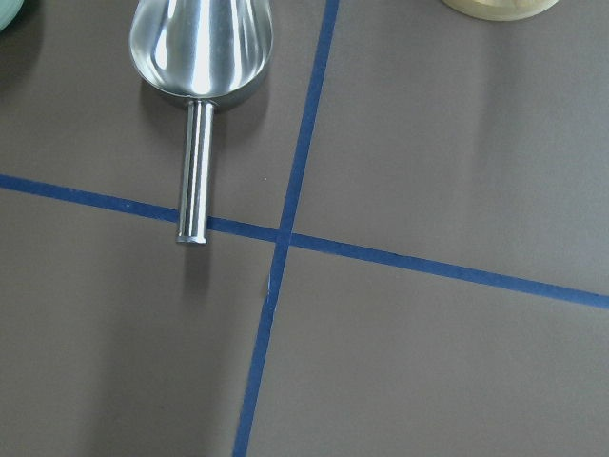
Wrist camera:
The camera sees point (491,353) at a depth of 33.2 cm.
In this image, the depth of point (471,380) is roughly 32.9 cm.
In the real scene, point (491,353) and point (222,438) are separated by 20.9 cm, point to point.
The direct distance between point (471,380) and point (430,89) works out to 22.5 cm.
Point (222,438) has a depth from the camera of 31.8 cm.
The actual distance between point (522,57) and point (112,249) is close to 35.2 cm.
